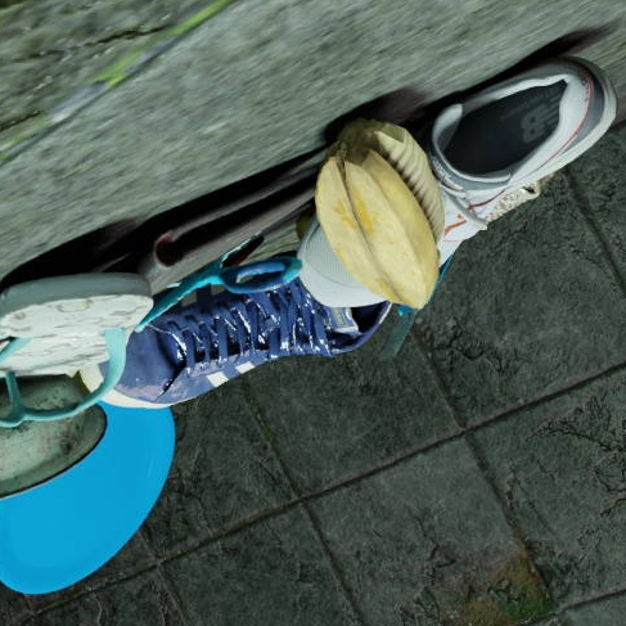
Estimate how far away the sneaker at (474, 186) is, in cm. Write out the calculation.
Edge pixels: (305, 283), (604, 71)
Physical size parallel to the image plane: about 22.8 cm
Size in the image = sqrt((604 - 305)^2 + (283 - 71)^2) = 367 px
Focal length: about 1180 px
Distance from the camera = focal length * physical size / size in the image = 1180 * 22.8 / 367 = 73.3 cm
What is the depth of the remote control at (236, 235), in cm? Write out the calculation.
Edge pixels: (145, 279), (309, 191)
Physical size parallel to the image plane: about 12.8 cm
Size in the image = sqrt((309 - 145)^2 + (279 - 191)^2) = 186 px
Distance from the camera = focal length * physical size / size in the image = 1180 * 12.8 / 186 = 81.2 cm
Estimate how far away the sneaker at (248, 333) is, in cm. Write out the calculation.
Edge pixels: (109, 394), (388, 310)
Physical size parallel to the image plane: about 21.5 cm
Size in the image = sqrt((388 - 109)^2 + (394 - 310)^2) = 291 px
Distance from the camera = focal length * physical size / size in the image = 1180 * 21.5 / 291 = 87.2 cm
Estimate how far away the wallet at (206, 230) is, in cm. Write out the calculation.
Edge pixels: (118, 269), (323, 152)
Physical size parallel to the image plane: about 12.9 cm
Size in the image = sqrt((323 - 118)^2 + (269 - 152)^2) = 236 px
Distance from the camera = focal length * physical size / size in the image = 1180 * 12.9 / 236 = 64.5 cm
